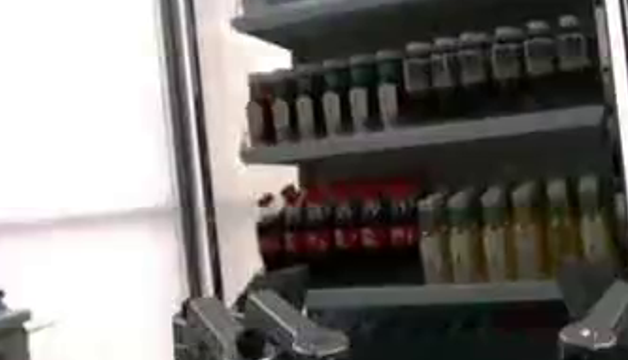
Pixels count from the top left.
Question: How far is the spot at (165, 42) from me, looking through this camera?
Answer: 246.9 cm

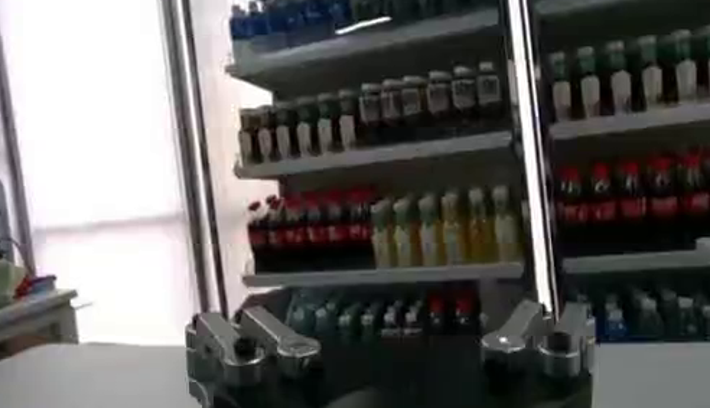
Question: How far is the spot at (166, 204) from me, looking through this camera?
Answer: 248.3 cm

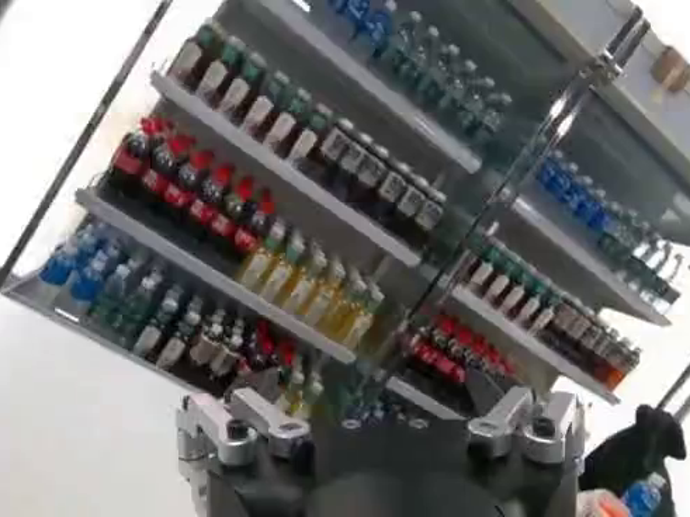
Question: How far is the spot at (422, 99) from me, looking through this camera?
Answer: 138.4 cm

